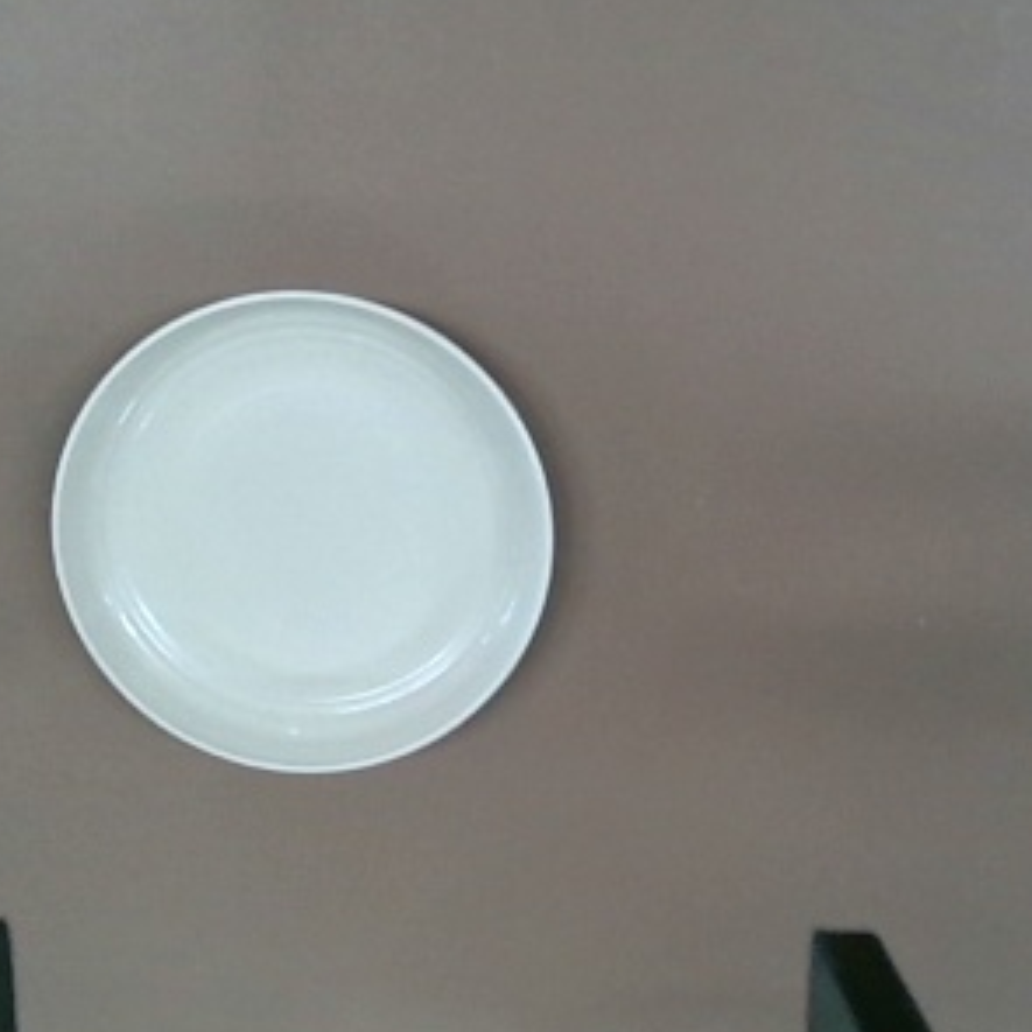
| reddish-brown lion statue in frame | 0 |
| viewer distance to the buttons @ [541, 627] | not in the image |
